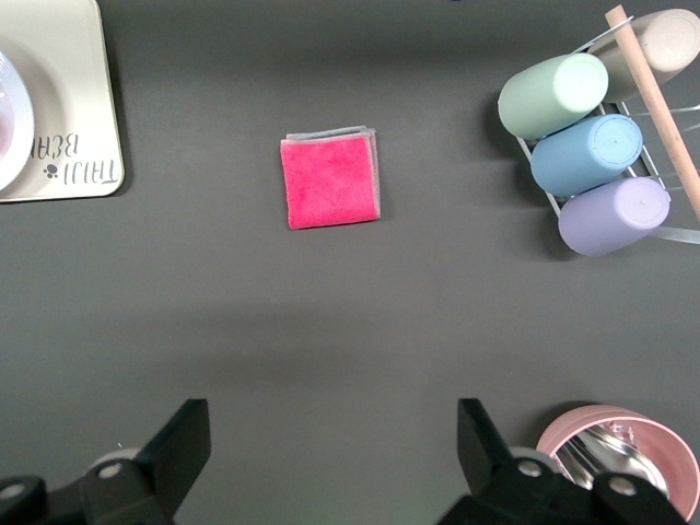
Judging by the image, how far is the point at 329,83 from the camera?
547 mm

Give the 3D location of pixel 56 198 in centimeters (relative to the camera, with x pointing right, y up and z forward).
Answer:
(-41.6, 9.2, 58.7)

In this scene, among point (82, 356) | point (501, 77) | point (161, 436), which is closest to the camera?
point (161, 436)

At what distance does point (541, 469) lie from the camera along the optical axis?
0.101 meters

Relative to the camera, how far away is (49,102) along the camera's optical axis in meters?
0.566

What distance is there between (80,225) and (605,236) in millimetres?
669

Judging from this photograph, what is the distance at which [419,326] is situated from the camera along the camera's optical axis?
1.954ft

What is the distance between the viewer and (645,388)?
1.945ft

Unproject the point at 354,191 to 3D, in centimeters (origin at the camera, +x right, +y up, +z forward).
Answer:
(0.2, 9.4, 55.1)

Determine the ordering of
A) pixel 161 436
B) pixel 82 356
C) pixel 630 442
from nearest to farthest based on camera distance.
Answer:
pixel 161 436, pixel 630 442, pixel 82 356

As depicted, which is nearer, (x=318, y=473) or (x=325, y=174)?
(x=325, y=174)

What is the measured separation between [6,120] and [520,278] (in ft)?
2.409

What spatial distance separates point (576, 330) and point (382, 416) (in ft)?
0.986

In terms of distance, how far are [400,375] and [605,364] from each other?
287mm

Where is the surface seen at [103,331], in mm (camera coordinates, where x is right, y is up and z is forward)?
(-370, -100, 621)

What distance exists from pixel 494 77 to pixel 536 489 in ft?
1.785

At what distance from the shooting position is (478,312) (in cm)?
58.8

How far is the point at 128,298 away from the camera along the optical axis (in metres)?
0.610

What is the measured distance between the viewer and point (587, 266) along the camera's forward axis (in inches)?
22.42

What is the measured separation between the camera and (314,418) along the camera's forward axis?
627 millimetres

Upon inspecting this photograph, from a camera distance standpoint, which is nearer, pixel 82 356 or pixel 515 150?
pixel 515 150

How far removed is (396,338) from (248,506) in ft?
1.178

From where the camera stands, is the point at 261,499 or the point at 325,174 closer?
the point at 325,174
